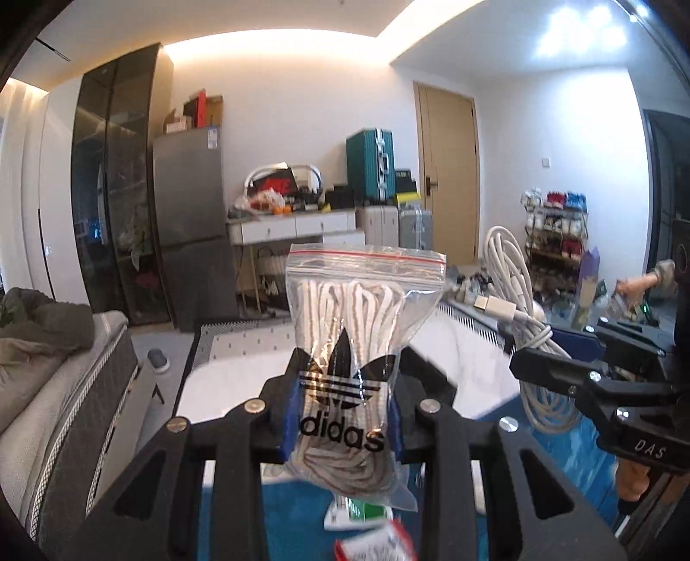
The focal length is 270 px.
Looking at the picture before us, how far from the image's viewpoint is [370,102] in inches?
80.14

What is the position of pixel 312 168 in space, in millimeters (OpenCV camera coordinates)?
(-256, -975, 2031)

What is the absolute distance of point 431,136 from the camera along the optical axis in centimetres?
232.7

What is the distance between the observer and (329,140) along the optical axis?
6.763 feet

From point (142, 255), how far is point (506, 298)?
2071mm

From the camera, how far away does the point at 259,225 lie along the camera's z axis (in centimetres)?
170.4

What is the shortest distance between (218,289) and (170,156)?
0.99m

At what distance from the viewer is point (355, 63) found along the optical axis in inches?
72.97

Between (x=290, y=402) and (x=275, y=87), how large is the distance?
2.48 m

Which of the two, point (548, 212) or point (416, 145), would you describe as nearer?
point (548, 212)

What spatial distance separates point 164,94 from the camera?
1304 millimetres

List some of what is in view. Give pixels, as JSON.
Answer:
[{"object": "bed", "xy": [51, 367]}]

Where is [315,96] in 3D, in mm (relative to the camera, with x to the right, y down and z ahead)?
(-237, -1662, 1884)

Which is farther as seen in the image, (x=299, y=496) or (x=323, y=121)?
(x=323, y=121)

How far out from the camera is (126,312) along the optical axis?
5.109 feet

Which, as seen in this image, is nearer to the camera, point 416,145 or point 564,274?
point 564,274

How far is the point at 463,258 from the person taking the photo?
2.95m

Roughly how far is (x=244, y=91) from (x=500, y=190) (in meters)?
2.78
